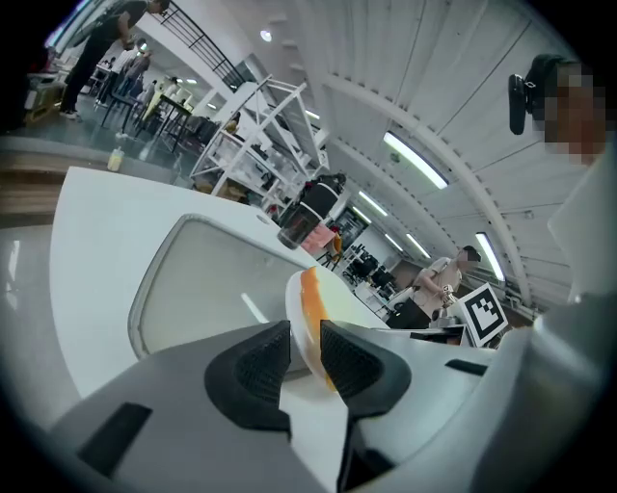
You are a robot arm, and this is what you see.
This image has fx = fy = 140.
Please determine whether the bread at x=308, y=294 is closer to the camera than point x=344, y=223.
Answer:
Yep
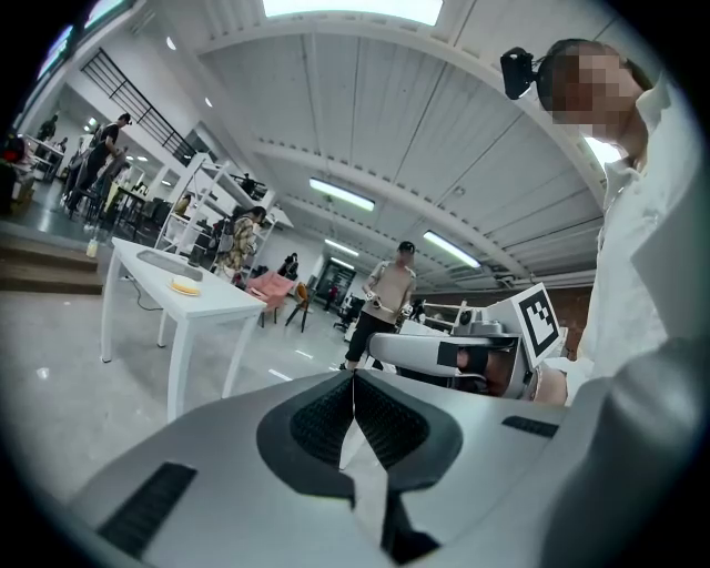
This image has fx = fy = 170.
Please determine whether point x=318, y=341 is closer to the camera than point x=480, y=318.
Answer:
Nope
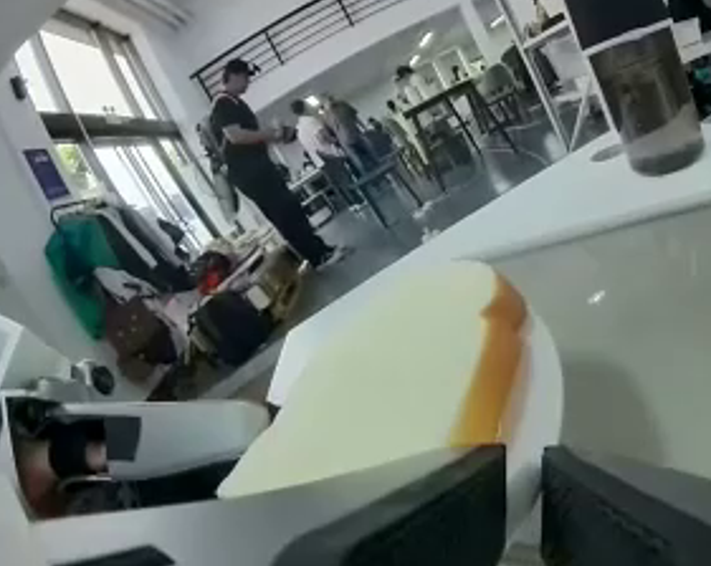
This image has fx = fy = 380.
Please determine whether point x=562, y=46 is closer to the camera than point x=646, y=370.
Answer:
Nope
